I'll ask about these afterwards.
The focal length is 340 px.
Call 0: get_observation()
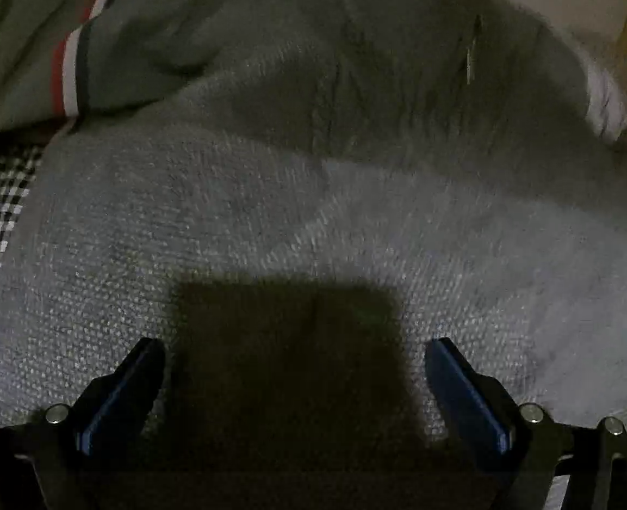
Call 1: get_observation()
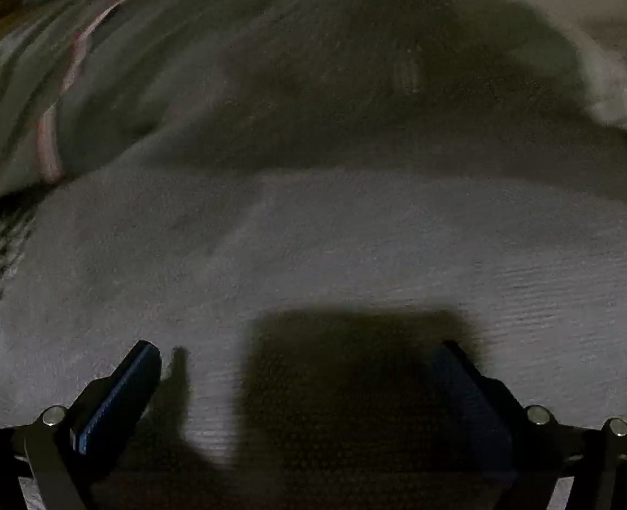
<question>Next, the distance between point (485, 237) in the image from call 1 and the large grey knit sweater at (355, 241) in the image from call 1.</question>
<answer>60 millimetres</answer>
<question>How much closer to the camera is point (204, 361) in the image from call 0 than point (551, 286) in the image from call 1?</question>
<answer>21 millimetres</answer>
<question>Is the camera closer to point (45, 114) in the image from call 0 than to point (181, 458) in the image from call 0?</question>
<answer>nope</answer>
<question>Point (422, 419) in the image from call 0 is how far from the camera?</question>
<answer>99 millimetres</answer>
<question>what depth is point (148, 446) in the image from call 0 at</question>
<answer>86 millimetres</answer>
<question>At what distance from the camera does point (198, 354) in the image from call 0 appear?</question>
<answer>102 millimetres</answer>
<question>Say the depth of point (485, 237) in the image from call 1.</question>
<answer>135 millimetres</answer>
